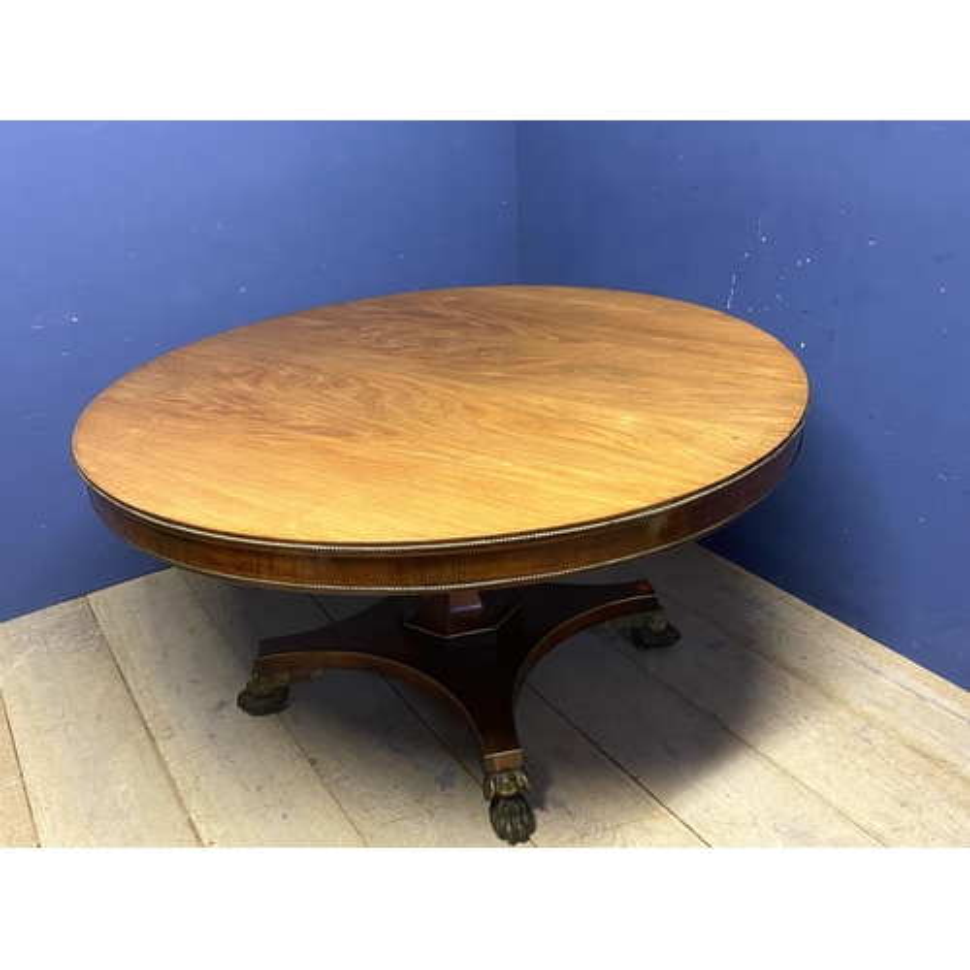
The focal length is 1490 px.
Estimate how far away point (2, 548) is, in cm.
322.7
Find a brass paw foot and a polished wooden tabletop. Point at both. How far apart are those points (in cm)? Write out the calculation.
Brass paw foot: pixel (509, 806), depth: about 252.7 cm
Polished wooden tabletop: pixel (441, 433), depth: about 231.9 cm
Gap in the image plane: about 63.3 cm
Depth gap = 252.7 - 231.9 = 20.8 cm
Straight-line distance = sqrt(gap in the image plane^2 + depth gap^2) = sqrt(63.3^2 + 20.8^2) = 66.6 cm
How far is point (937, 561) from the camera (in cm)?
282.9
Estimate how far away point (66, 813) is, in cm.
265.5
